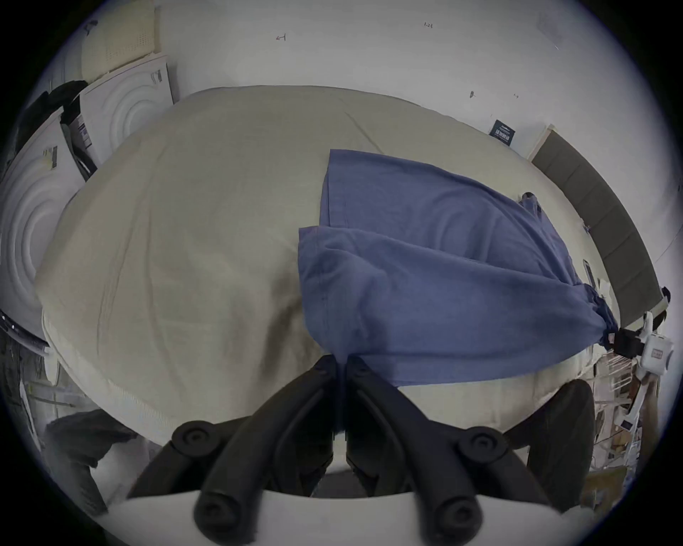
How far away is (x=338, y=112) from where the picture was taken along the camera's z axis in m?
0.41

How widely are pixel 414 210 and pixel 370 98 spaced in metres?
0.72

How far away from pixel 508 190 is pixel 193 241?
2.138 ft

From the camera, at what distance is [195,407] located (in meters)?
0.11

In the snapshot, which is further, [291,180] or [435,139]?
[435,139]

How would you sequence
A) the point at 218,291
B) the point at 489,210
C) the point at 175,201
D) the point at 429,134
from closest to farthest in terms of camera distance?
1. the point at 218,291
2. the point at 175,201
3. the point at 489,210
4. the point at 429,134

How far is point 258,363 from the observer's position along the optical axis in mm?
142

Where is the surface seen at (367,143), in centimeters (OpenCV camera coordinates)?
(4.7, -24.0, 32.1)

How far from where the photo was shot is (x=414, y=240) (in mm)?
212

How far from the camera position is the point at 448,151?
397 millimetres

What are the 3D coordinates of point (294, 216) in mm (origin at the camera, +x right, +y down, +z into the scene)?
(-52, -62, 210)

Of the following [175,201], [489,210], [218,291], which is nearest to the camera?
[218,291]

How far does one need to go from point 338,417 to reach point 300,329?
0.09 meters

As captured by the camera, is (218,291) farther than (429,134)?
No

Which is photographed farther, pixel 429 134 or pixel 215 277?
pixel 429 134

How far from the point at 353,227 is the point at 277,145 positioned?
0.22 m

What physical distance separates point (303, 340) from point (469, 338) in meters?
0.15

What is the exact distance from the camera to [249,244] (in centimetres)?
18.6

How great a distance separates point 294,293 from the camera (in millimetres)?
171

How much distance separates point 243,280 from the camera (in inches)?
6.64

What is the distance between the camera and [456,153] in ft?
1.33

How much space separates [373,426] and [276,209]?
215mm

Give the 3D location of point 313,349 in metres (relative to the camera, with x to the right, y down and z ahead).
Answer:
(-0.022, 0.061, 0.154)
